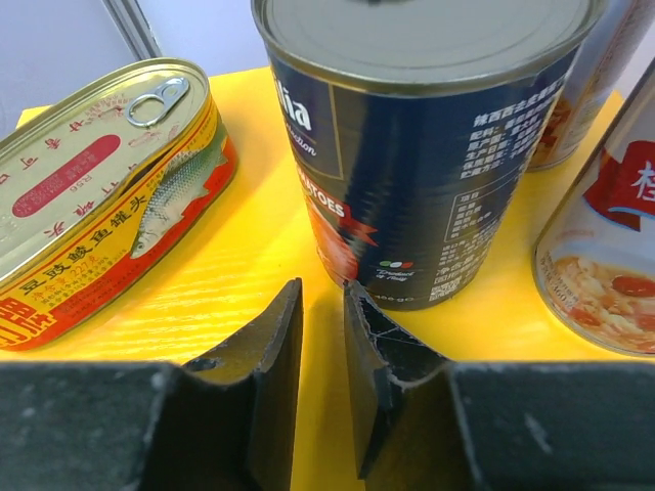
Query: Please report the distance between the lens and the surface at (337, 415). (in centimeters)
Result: 14 cm
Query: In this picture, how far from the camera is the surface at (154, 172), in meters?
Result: 0.16 m
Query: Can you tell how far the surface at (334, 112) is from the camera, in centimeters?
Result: 8 cm
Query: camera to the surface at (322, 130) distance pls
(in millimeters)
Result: 85 mm
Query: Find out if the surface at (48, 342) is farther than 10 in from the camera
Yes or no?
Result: no
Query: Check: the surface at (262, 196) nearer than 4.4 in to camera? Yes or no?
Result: no
